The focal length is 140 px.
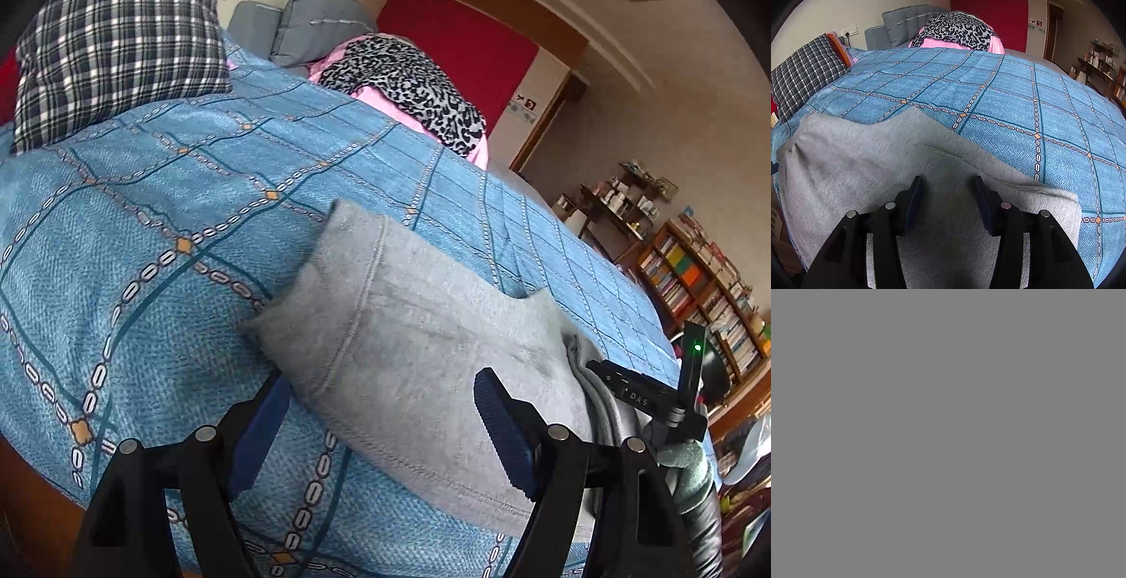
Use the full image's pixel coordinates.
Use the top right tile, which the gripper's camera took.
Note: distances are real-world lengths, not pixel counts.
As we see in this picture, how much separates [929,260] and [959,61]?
1.791ft

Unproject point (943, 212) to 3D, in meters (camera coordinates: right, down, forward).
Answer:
(-0.003, 0.061, 0.113)

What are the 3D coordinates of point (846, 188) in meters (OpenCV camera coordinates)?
(-0.114, 0.050, 0.118)

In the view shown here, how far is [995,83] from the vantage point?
31.2 centimetres

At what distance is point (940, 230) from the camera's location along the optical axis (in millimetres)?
103

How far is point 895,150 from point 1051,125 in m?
0.27

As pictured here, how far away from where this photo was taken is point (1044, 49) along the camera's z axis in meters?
2.20

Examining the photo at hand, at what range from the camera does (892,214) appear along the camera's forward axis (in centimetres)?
7.2

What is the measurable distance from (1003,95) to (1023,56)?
1954mm

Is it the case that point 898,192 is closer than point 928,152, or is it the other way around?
point 898,192

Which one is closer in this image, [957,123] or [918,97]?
[957,123]

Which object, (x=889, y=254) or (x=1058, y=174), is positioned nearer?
(x=889, y=254)

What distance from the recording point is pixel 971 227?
0.10 m

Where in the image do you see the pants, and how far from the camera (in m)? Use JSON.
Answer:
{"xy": [844, 168], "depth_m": 0.144}

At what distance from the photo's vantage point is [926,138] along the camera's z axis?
0.17m

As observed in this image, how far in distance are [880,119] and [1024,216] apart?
252mm

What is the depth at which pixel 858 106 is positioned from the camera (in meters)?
0.27

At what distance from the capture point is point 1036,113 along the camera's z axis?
22.6cm
